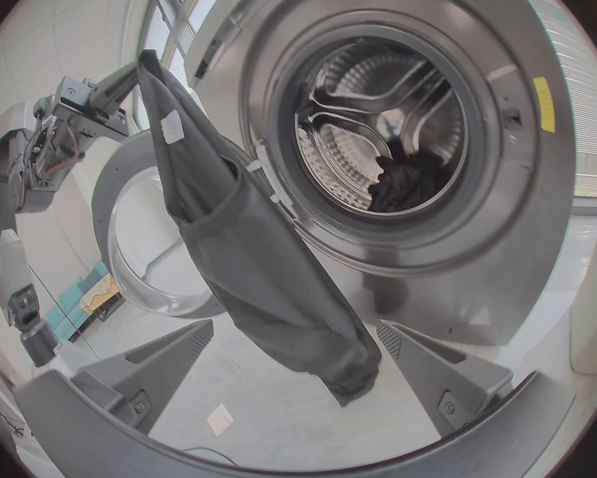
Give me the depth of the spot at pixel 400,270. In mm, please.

Estimated at 291mm.

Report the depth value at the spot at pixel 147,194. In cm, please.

Roughly 25.8cm from the viewpoint.

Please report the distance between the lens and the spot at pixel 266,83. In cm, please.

The camera is 21.8cm from the spot at pixel 266,83.

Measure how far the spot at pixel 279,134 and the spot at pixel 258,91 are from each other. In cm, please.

About 8.5cm.

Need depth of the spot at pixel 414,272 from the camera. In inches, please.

The spot at pixel 414,272 sits about 10.7in away.

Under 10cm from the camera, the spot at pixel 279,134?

No.

